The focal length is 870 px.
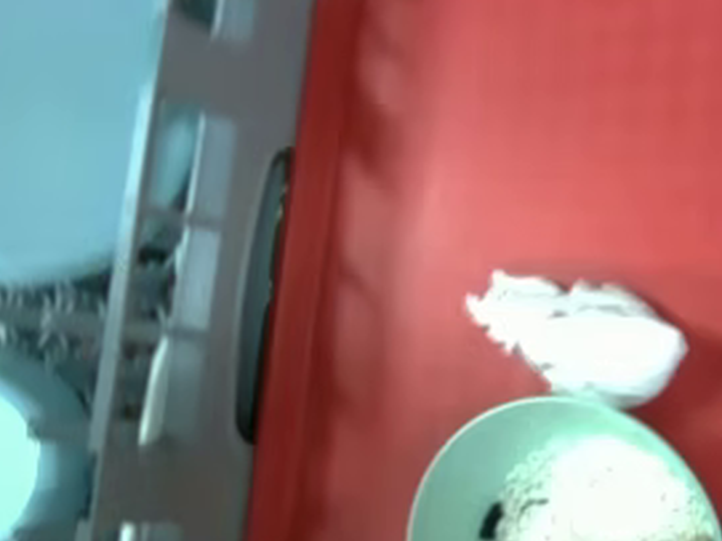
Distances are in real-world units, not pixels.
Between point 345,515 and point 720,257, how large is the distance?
20.3 cm

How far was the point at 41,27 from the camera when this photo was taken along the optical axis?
0.401 metres

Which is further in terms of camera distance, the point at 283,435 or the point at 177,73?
the point at 283,435

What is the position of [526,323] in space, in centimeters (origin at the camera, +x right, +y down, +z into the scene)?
(6.6, 2.1, 34.1)

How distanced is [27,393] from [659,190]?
0.309 metres

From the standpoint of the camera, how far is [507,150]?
0.382 meters

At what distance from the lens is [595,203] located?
13.90 inches

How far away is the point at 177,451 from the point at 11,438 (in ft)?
0.275

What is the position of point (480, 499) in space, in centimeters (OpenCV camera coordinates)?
(5.0, 9.4, 34.8)

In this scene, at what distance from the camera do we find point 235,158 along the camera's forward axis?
40.8 cm

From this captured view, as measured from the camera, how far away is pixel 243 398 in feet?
1.373

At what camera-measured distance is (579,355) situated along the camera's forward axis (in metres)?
0.317

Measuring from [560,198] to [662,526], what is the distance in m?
0.139

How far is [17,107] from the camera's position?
0.395 m

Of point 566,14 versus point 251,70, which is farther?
point 251,70

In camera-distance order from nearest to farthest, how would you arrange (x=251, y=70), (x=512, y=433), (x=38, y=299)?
(x=512, y=433) < (x=251, y=70) < (x=38, y=299)

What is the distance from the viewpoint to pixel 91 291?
19.33 inches

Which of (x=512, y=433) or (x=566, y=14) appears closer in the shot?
(x=512, y=433)

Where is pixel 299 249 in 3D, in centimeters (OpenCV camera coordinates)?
(-2.9, -1.0, 42.9)

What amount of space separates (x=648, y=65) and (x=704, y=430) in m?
0.148

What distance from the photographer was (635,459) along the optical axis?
0.314 meters

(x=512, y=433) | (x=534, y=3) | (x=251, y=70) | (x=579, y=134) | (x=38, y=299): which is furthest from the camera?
(x=38, y=299)

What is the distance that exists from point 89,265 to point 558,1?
24.3 centimetres
